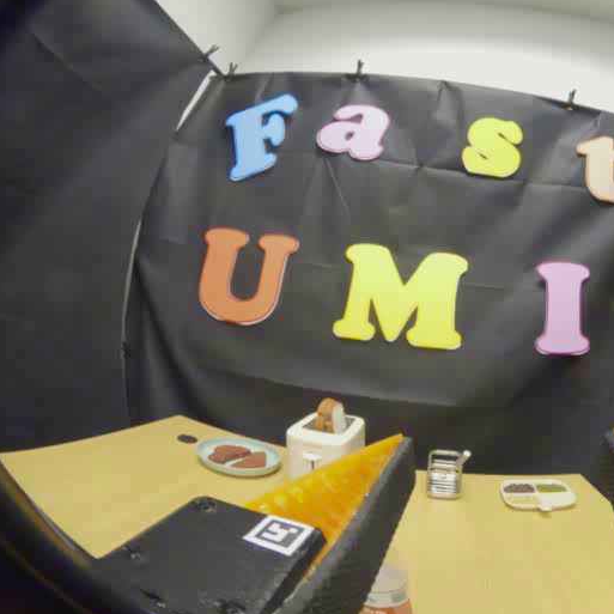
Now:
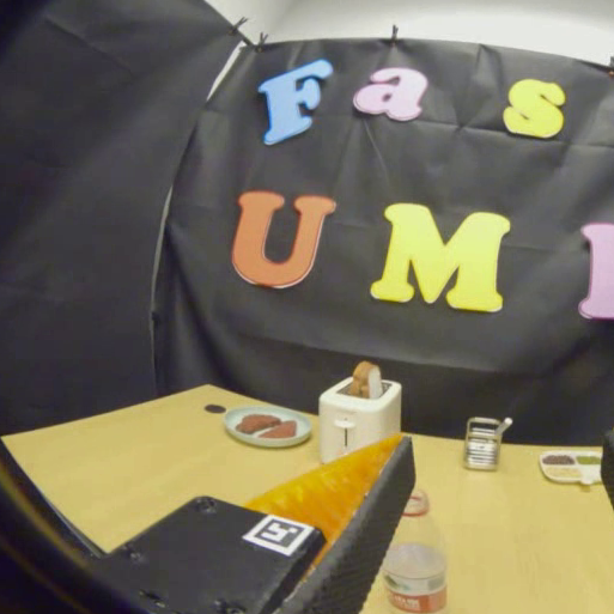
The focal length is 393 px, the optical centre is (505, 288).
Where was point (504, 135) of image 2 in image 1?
[462, 175]
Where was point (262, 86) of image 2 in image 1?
[230, 120]
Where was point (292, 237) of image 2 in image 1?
[257, 275]
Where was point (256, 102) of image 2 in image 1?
[224, 135]
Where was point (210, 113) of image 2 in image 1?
[178, 145]
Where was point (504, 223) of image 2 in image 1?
[462, 262]
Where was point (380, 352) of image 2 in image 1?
[342, 388]
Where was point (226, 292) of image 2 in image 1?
[194, 327]
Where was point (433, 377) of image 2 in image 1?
[395, 412]
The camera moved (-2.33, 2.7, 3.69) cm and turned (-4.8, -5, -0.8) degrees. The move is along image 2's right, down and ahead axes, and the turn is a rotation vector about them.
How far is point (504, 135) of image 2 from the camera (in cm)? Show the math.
Same point in image 1: (462, 175)
Lens distortion: too large to triangulate
Depth by eye: about 113.9 cm
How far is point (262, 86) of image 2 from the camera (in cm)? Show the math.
Same point in image 1: (230, 120)
Lens distortion: too large to triangulate
Depth by eye: about 111.7 cm
